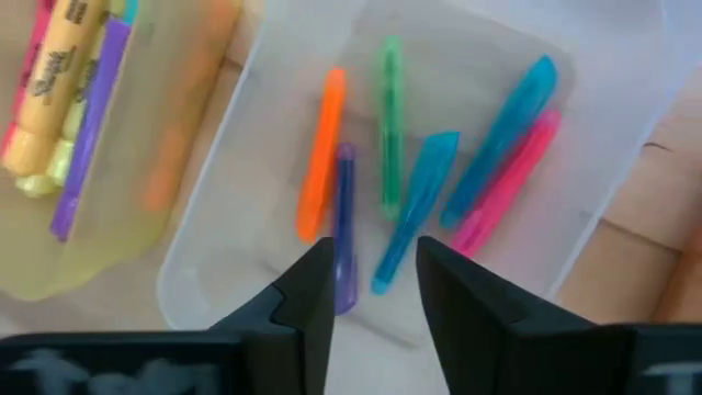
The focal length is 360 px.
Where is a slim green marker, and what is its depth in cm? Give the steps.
Location: (391, 53)
Opposite edges: (391, 36), (391, 219)
Size in pixels = 219 - 36 = 183 px
Real size ≈ 9.2 cm
Distance from the camera = focal length · real size / size in pixels = 360 · 9.2 / 183 = 18.1 cm
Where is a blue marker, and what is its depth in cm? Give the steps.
Location: (434, 160)
Opposite edges: (381, 294), (446, 132)
Size in pixels = √((446 - 381)² + (294 - 132)²) = 175 px
Real size ≈ 8.9 cm
Distance from the camera = focal length · real size / size in pixels = 360 · 8.9 / 175 = 18.3 cm
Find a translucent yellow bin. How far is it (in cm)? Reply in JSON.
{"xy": [181, 32], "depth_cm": 16.8}
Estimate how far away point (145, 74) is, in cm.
15.7
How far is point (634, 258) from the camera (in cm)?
16.3
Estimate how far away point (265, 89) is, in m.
0.195
